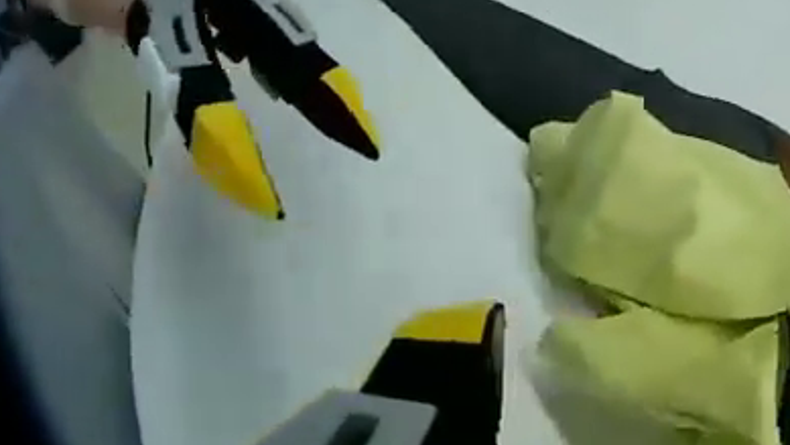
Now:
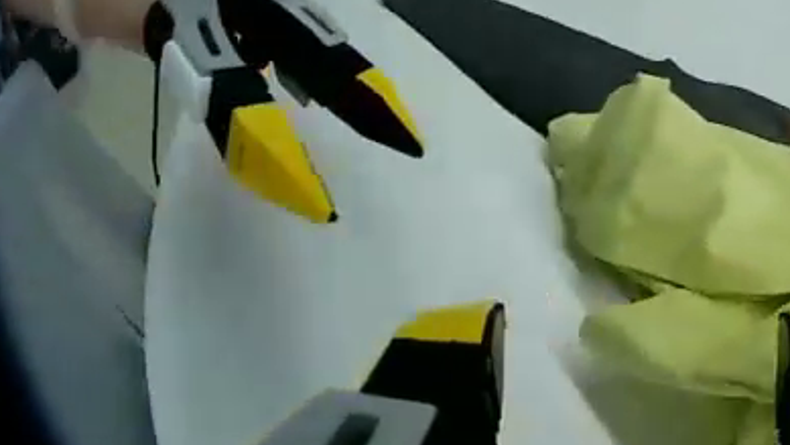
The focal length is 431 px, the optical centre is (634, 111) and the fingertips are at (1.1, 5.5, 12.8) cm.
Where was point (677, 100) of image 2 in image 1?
[649, 117]
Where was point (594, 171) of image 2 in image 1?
[568, 183]
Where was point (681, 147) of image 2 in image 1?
[649, 165]
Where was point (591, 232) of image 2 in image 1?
[560, 245]
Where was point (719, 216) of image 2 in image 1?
[689, 235]
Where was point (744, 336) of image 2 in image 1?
[710, 357]
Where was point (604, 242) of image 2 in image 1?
[571, 256]
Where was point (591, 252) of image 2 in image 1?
[560, 265]
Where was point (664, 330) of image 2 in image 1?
[624, 349]
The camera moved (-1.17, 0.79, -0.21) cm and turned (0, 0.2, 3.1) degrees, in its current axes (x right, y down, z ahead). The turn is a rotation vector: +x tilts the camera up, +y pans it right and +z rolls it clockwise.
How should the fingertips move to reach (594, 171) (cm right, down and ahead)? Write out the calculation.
Same point in image 1: (568, 183)
Lens distortion: small
With the camera's turn undone = (568, 183) rotated by (0, -0.2, -3.1) degrees = (570, 187)
Shift in x = 570 − 594 = -24 px
Pixels from centre = 570 − 634 = -64 px
Depth = (focal length × move right − pixels from centre × move ahead) ÷ shift = (431 × (-1.17) − (-64) × (-0.21)) ÷ (-24) = (-504.27 − 13.44) ÷ (-24) = -517.71 ÷ (-24) = 21.6 cm
Right of the camera = (x − centre x) × depth ÷ focal length = (594 − 634) × 21.6 ÷ 431 = -2.0 cm
Down from the camera = (y − centre y) × depth ÷ focal length = (171 − 111) × 21.6 ÷ 431 = 3.0 cm
From the fingertips = (right, down, depth) − fingertips = (-2.0, 3.0, 21.6) − (1.1, 5.5, 12.8) = (-3.1, -2.5, 8.8) cm
If I closed now, would that point be between the fingertips? no
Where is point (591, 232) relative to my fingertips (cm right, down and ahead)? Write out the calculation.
Same point in image 1: (560, 245)
Lens distortion: small
With the camera's turn undone = (560, 245) rotated by (0, -0.2, -3.1) degrees = (566, 249)
Shift in x = 566 − 591 = -25 px
Pixels from centre = 566 − 634 = -68 px
Depth = (focal length × move right − pixels from centre × move ahead) ÷ shift = (431 × (-1.17) − (-68) × (-0.21)) ÷ (-25) = (-504.27 − 14.28) ÷ (-25) = -518.55 ÷ (-25) = 20.7 cm
Right of the camera ≈ -2.1 cm
Down from the camera ≈ 6.0 cm
From the fingertips = (right, down, depth) − fingertips = (-2.1, 6.0, 20.7) − (1.1, 5.5, 12.8) = (-3.2, 0.5, 7.9) cm
If I closed now, would that point be between the fingertips? no
